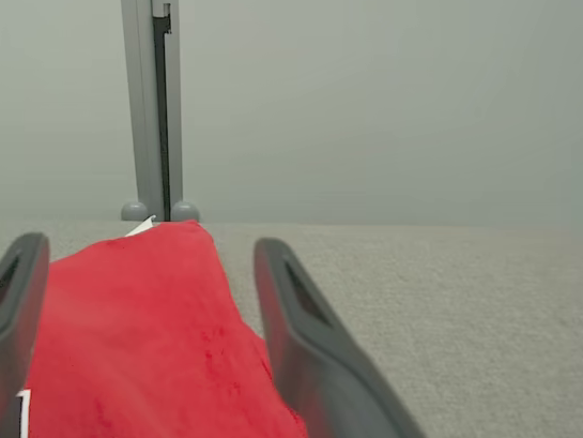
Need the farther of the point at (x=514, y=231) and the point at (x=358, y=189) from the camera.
The point at (x=358, y=189).
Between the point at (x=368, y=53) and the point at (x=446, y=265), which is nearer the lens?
The point at (x=446, y=265).
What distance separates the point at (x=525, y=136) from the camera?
69.8 centimetres.
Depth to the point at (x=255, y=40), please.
61.6 centimetres.
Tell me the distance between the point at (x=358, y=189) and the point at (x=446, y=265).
33.4 centimetres.
